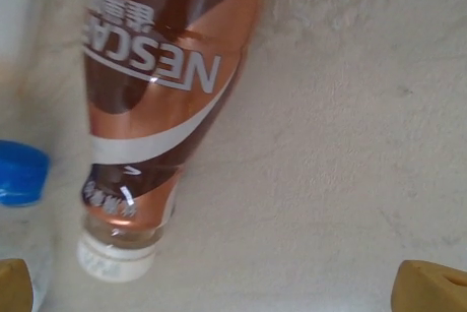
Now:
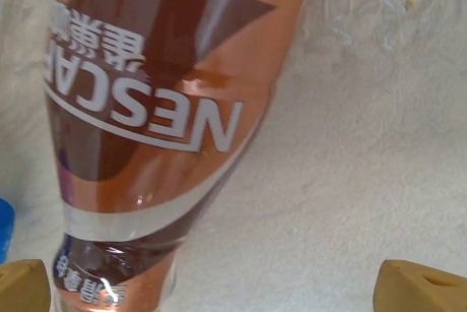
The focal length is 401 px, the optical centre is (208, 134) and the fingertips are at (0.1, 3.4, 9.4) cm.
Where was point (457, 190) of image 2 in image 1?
[391, 137]
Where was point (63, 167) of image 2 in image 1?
[93, 106]
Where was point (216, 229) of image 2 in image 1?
[207, 172]
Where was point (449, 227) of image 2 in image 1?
[385, 165]
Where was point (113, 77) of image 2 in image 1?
[132, 36]
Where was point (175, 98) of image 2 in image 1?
[173, 50]
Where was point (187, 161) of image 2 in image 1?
[182, 97]
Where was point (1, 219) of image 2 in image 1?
[41, 161]
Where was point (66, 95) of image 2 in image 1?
[100, 50]
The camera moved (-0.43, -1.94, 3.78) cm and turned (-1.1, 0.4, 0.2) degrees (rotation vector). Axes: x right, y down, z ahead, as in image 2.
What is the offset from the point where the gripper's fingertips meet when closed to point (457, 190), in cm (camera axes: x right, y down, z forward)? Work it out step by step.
Same point in image 1: (391, 137)
Lens distortion: small
With the camera's turn undone = (391, 137) rotated by (1.1, -0.4, -0.2) degrees = (388, 129)
Shift in x = 388 - 457 = -69 px
Pixels from centre = 388 - 208 = 180 px
Depth = (focal length * move right - pixels from centre * move ahead) / shift = (401 * (-0.43) - 180 * 3.78) / (-69) = (-172.43 - 680.4) / (-69) = -852.83 / (-69) = 12.4 cm
Right of the camera = (x - centre x) * depth / focal length = (457 - 208) * 12.4 / 401 = 7.7 cm
Down from the camera = (y - centre y) * depth / focal length = (190 - 134) * 12.4 / 401 = 1.7 cm
From the fingertips = (right, down, depth) - fingertips = (7.7, 1.7, 12.4) - (0.1, 3.4, 9.4) = (7.6, -1.7, 3.0) cm
If I closed now, would that point be between the fingertips? no
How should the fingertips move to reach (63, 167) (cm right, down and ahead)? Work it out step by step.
Same point in image 1: (93, 106)
Lens distortion: small
With the camera's turn undone = (93, 106) rotated by (1.1, -0.4, -0.2) degrees = (90, 99)
Shift in y = 99 - 167 = -68 px
Pixels from centre = 99 - 134 = -35 px
Depth = (focal length * move down - pixels from centre * move ahead) / shift = (401 * (-1.94) - (-35) * 3.78) / (-68) = (-777.94 - (-132.3)) / (-68) = -645.64 / (-68) = 9.5 cm
Right of the camera = (x - centre x) * depth / focal length = (63 - 208) * 9.5 / 401 = -3.4 cm
Down from the camera = (y - centre y) * depth / focal length = (167 - 134) * 9.5 / 401 = 0.8 cm
From the fingertips = (right, down, depth) - fingertips = (-3.4, 0.8, 9.5) - (0.1, 3.4, 9.4) = (-3.5, -2.6, 0.1) cm
If I closed now, would that point be between the fingertips? no
